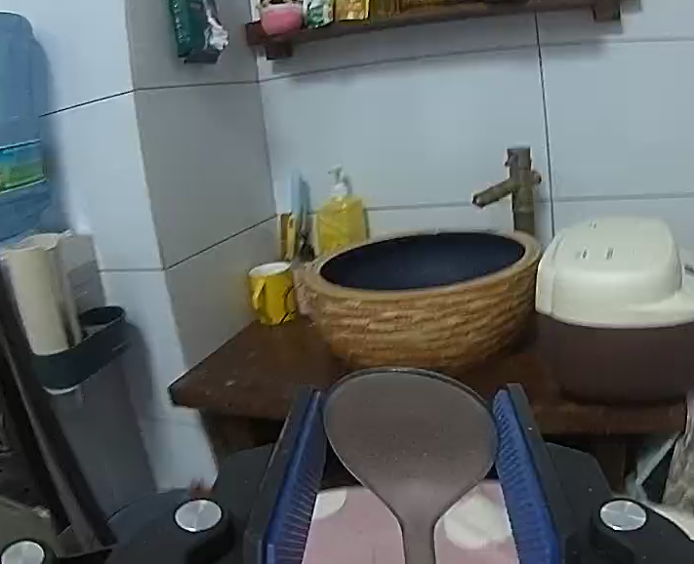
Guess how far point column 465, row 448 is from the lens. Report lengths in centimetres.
10.9

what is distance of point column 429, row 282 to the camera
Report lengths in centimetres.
109.5

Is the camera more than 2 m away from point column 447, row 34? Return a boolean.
False

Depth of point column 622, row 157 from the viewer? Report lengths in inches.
40.6

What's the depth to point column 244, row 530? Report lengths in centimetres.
7.8

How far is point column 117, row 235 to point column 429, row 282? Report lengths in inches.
22.4

